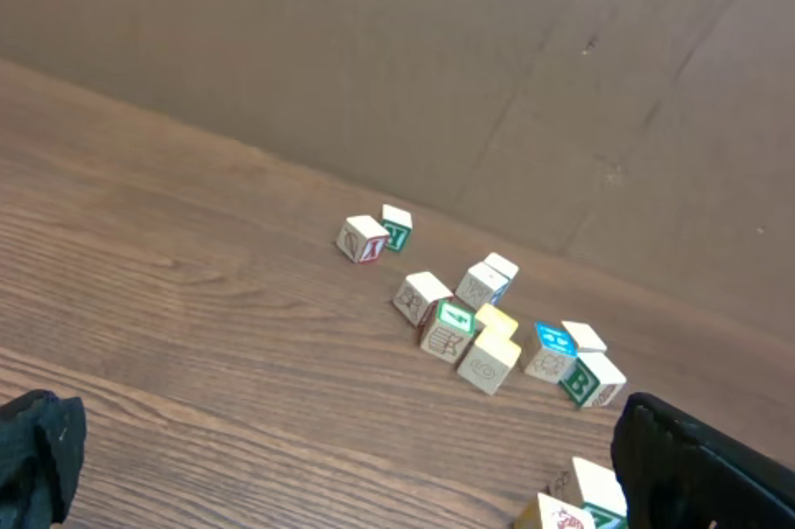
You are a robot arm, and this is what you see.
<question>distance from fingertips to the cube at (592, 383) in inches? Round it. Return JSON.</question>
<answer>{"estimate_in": 15}</answer>
